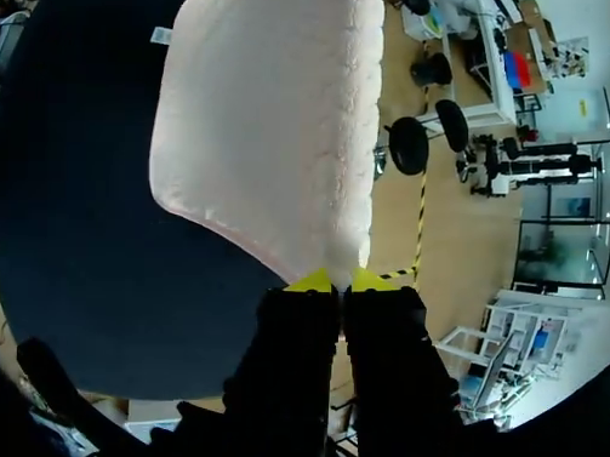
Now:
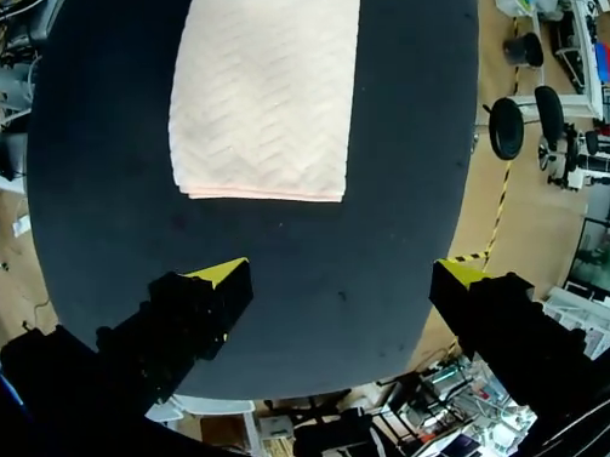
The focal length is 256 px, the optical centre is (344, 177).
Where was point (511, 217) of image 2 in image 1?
[434, 231]
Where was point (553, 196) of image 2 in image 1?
[480, 206]
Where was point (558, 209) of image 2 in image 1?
[488, 216]
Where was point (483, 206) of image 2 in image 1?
[402, 224]
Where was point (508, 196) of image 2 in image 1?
[428, 211]
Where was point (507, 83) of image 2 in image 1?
[417, 104]
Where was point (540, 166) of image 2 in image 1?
[460, 179]
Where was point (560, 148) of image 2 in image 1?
[480, 159]
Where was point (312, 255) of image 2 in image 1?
[185, 250]
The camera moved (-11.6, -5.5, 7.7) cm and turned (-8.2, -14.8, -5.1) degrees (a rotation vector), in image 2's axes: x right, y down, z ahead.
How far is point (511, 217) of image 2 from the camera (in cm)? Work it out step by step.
In image 1: (434, 231)
Lens distortion: too large to triangulate
Depth ≈ 168.2 cm
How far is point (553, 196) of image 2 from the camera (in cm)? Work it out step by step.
In image 1: (480, 206)
Lens distortion: too large to triangulate
Depth ≈ 201.5 cm
